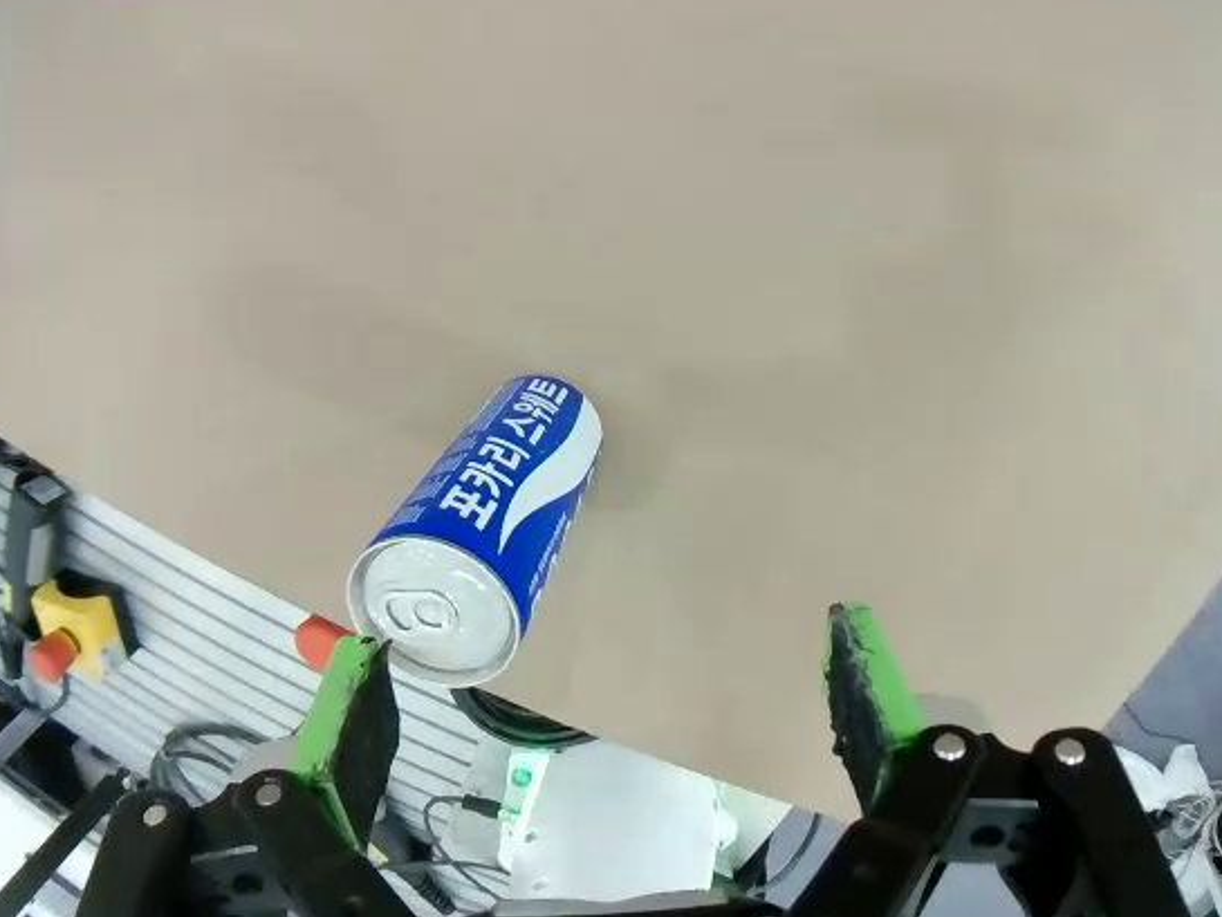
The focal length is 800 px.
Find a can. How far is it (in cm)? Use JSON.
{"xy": [483, 521], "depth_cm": 22.4}
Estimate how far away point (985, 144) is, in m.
0.265
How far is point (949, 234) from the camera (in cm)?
28.0
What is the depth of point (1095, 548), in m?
0.317
